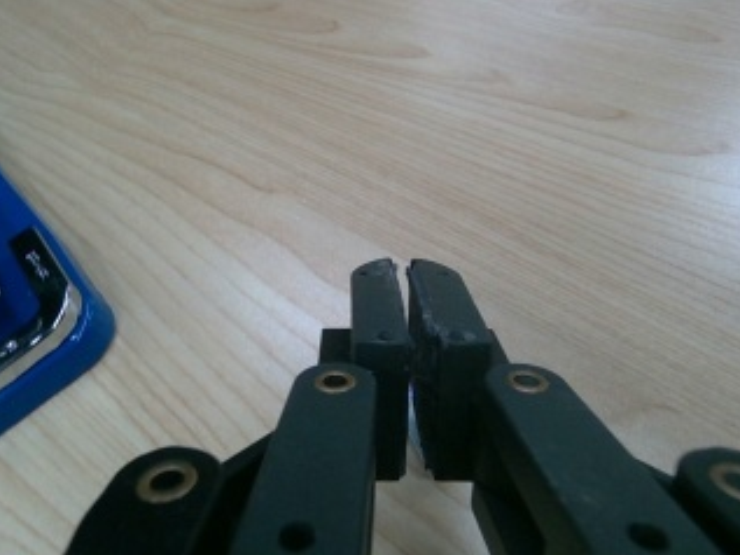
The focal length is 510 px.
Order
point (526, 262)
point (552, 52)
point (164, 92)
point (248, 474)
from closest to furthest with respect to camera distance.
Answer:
point (248, 474) → point (526, 262) → point (552, 52) → point (164, 92)

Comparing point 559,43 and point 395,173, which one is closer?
point 395,173

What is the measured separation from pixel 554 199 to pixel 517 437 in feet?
0.37

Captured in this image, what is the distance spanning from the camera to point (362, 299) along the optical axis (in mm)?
91

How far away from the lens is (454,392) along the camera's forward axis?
0.263ft

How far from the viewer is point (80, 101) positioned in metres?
0.23

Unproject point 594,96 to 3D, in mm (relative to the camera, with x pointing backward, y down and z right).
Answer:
(-184, -65, 81)

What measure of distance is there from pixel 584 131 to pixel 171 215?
14.8cm

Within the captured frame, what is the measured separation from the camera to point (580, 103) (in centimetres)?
18.3

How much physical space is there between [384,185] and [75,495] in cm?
12.8

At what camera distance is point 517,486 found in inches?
2.50

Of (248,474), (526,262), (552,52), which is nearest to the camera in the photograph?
(248,474)

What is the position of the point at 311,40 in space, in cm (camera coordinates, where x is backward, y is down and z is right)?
(-23.2, -10.9, -2.7)

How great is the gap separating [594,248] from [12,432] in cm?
17.5

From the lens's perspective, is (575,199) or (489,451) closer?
(489,451)

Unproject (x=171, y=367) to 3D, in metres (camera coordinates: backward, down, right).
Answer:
(-0.146, 0.026, -0.058)

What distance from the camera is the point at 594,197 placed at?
0.521ft

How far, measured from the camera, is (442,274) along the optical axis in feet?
0.33

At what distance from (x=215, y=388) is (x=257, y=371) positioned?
13 millimetres

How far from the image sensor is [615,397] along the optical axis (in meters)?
0.12

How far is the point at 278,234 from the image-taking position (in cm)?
16.8

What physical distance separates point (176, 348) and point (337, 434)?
0.335 ft

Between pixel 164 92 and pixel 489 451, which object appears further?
pixel 164 92
